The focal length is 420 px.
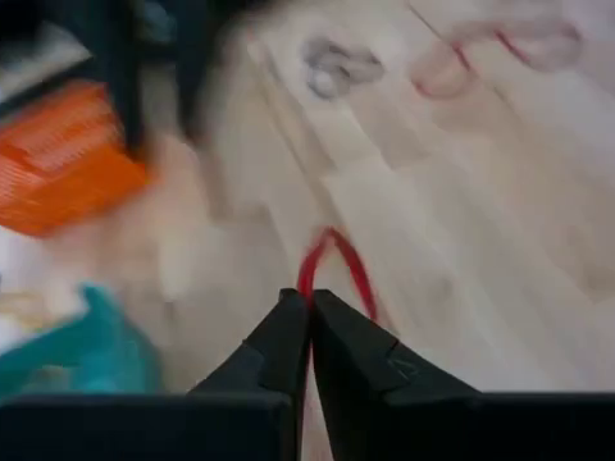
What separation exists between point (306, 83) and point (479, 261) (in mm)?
220

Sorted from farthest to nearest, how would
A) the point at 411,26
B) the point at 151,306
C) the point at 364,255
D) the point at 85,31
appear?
the point at 411,26
the point at 151,306
the point at 364,255
the point at 85,31

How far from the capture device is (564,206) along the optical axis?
236mm

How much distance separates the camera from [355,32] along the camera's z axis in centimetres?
39.0

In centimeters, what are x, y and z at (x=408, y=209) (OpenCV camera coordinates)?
(6.1, -1.3, 26.3)

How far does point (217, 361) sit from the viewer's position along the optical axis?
0.779 ft

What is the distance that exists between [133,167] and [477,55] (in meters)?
0.28

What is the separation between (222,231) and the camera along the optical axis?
294mm

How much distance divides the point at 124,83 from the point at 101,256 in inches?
9.24

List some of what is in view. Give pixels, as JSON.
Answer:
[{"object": "red rubber band", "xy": [333, 263]}]

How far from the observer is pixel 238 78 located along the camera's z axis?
1.317 ft

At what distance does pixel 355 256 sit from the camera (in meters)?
0.25

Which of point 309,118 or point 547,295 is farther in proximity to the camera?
point 309,118

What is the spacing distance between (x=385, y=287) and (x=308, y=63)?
241 millimetres

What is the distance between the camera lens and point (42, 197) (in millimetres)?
313

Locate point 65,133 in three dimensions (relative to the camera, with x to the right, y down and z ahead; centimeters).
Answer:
(-23.4, -9.4, 38.3)

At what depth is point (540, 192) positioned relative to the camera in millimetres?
246
